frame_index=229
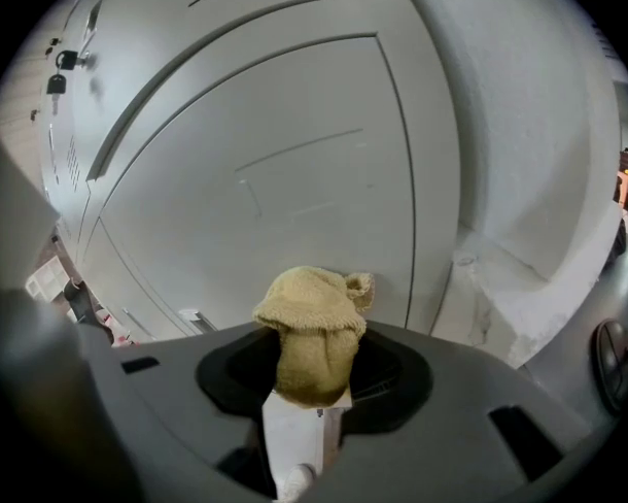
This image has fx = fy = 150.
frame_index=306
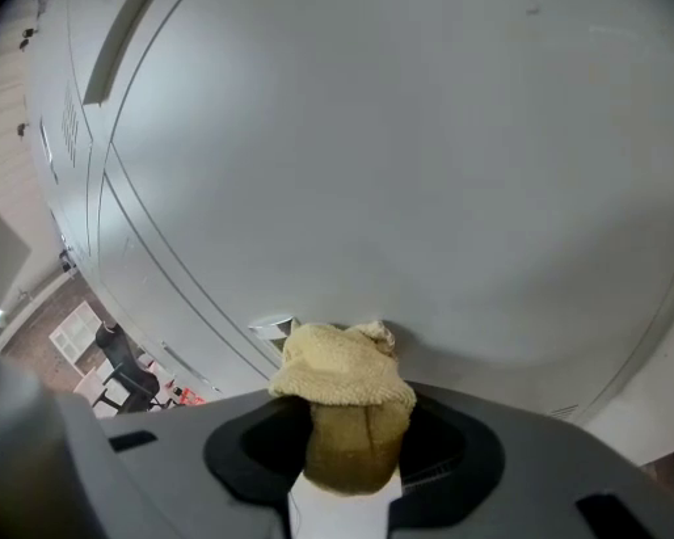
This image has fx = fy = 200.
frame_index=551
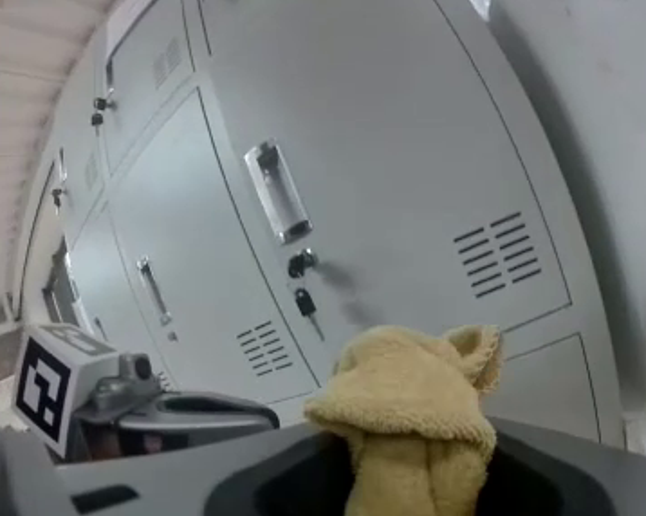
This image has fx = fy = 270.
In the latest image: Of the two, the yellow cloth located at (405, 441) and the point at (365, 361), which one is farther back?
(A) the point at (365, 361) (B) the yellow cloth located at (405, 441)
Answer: A
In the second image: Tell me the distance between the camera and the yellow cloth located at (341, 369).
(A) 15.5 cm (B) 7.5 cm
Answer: B
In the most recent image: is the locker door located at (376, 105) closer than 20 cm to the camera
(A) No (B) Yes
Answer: A
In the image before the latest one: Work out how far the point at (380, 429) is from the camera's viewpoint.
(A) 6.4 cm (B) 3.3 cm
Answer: A
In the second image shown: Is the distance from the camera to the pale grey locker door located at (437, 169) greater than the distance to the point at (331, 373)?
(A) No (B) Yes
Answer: A
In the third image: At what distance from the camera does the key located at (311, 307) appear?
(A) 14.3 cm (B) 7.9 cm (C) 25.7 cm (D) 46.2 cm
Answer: C
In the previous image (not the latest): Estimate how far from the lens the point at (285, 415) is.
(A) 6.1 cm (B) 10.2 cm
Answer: A
